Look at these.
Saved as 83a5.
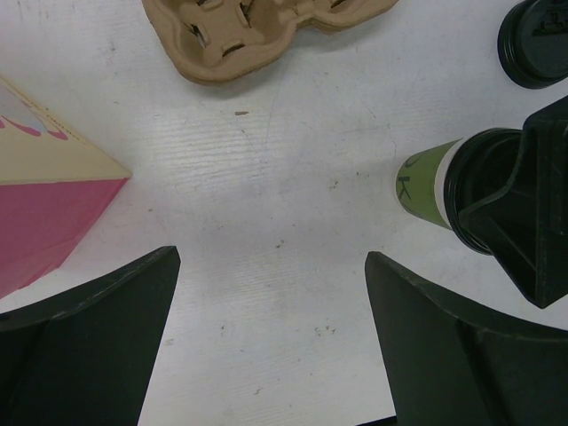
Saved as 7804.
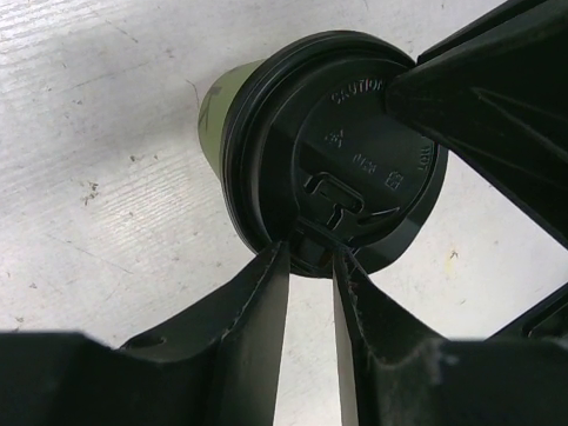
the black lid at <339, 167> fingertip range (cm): 3
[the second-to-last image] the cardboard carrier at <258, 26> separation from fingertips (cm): 24
